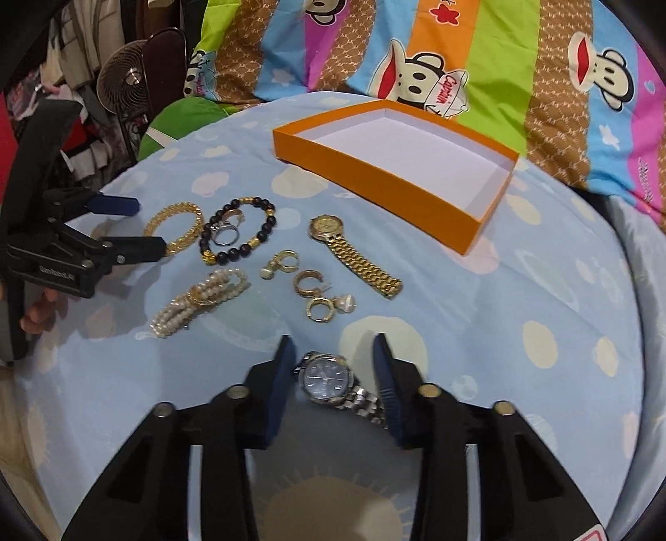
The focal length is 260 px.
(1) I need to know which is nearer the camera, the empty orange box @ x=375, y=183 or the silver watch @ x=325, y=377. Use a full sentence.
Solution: Weighing the empty orange box @ x=375, y=183 against the silver watch @ x=325, y=377 for camera distance, the nearer is the silver watch.
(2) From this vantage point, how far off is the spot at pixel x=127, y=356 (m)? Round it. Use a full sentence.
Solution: The distance from the camera to the spot at pixel x=127, y=356 is 0.12 metres.
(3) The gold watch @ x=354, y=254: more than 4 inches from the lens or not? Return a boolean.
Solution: True
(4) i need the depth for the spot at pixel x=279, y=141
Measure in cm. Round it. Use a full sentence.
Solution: The distance between the lens and the spot at pixel x=279, y=141 is 23 centimetres.
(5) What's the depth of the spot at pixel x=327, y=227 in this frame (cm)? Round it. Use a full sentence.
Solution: The distance between the lens and the spot at pixel x=327, y=227 is 17 centimetres.
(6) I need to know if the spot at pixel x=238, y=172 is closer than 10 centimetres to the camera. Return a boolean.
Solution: False
